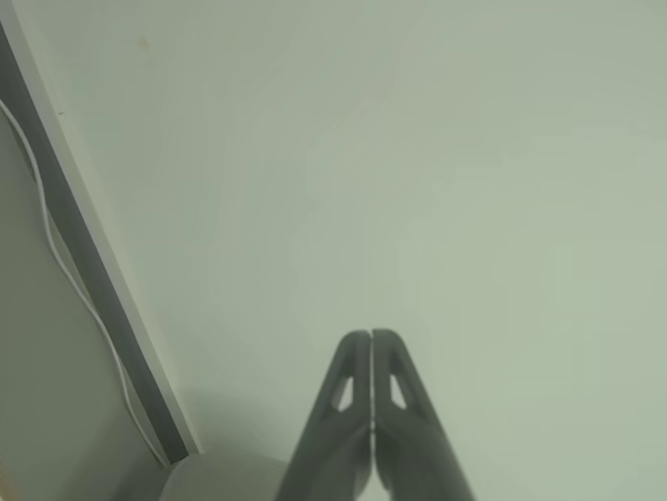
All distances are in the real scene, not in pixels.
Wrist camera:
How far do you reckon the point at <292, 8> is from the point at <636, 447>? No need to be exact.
85 cm.
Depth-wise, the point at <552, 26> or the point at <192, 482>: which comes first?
The point at <552, 26>.
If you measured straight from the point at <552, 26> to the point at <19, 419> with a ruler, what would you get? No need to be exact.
79 cm.
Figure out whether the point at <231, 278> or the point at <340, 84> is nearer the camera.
The point at <340, 84>.
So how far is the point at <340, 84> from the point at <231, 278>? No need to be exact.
32 cm.
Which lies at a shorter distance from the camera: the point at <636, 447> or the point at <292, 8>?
The point at <292, 8>.
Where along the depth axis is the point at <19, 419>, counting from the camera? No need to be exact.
63 cm.
